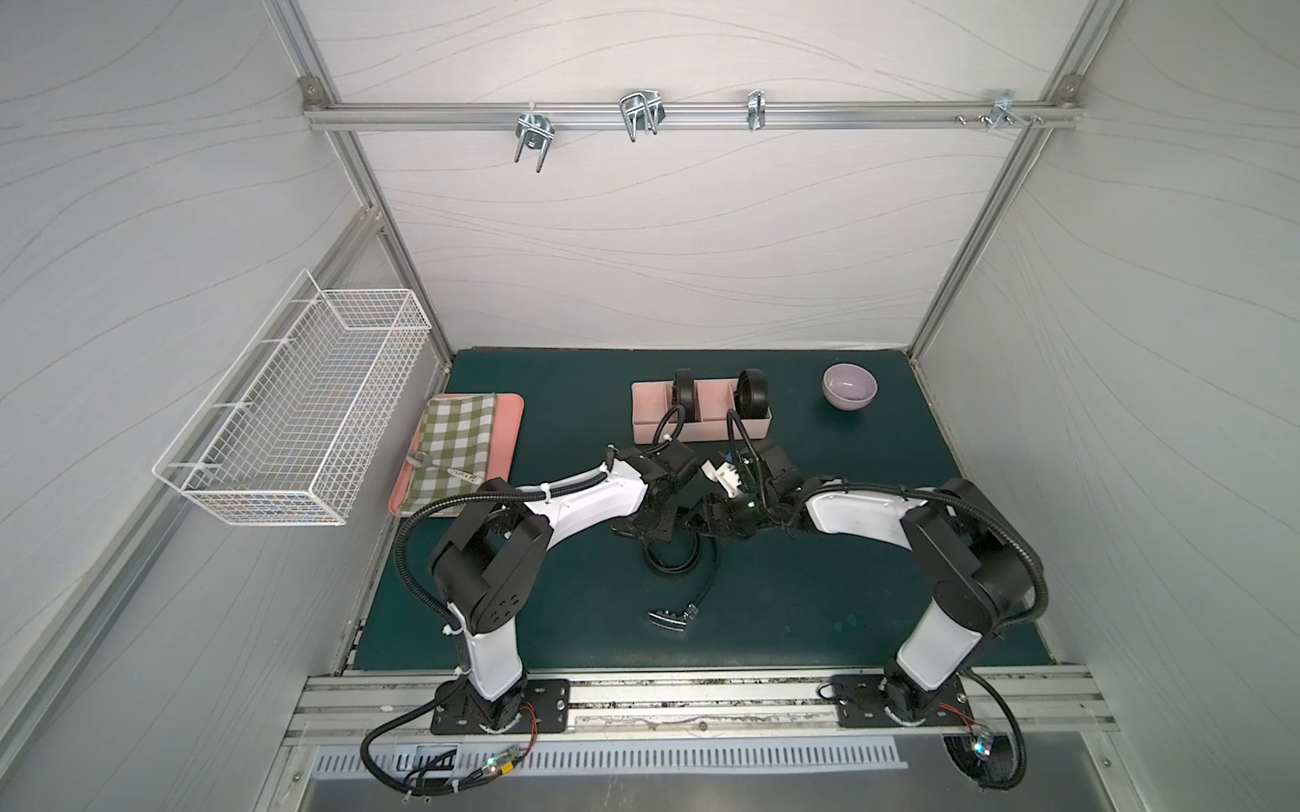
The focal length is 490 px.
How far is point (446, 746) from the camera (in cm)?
73.2
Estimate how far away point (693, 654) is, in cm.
80.5
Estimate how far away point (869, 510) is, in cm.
58.2
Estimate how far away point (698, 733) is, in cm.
73.2
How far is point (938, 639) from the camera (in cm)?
57.7
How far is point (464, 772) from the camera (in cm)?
69.7
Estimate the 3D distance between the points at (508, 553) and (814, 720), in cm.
57.3
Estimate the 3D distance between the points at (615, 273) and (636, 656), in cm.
76.0
